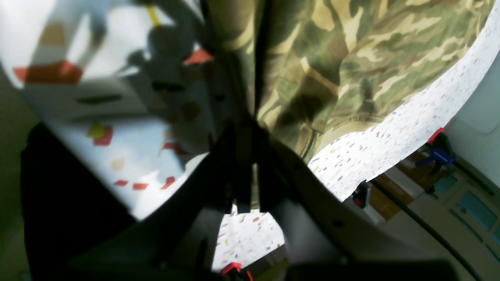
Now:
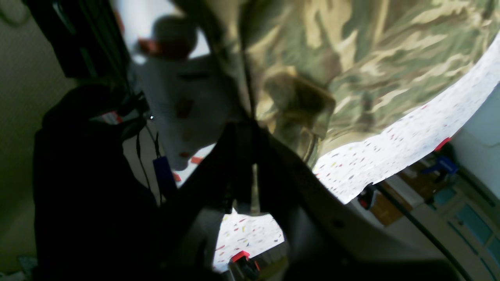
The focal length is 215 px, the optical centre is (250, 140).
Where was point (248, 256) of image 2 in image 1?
[240, 267]
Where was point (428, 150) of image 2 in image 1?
[421, 142]
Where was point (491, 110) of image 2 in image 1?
[484, 97]
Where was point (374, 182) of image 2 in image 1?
[368, 179]
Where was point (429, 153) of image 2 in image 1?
[422, 145]
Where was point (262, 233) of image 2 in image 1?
[251, 243]
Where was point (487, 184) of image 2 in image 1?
[485, 172]
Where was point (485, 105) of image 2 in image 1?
[477, 92]
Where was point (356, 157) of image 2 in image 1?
[341, 159]
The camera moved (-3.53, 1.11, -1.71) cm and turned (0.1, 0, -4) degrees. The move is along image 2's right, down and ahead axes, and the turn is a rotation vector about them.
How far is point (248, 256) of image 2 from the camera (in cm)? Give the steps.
In image 1: (240, 267)
Lens distortion: small
With the camera's turn undone = (240, 267) rotated by (-0.1, 0, 4) degrees = (231, 266)
Disparity in x = 231 - 248 = -17 px
Pixels from centre = 231 - 250 = -19 px
Depth = (focal length * move right - pixels from centre * move ahead) / disparity = (215 * (-3.53) - (-19) * (-1.71)) / (-17) = (-758.95 - 32.49) / (-17) = -791.44 / (-17) = 46.6 cm
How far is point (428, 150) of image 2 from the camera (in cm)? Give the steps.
In image 1: (421, 142)
Lens distortion: small
With the camera's turn undone = (421, 142) rotated by (-0.1, 0, 4) degrees = (420, 154)
Disparity in x = 420 - 428 = -8 px, too small to triangulate
Depth by eye ~ 65.1 cm
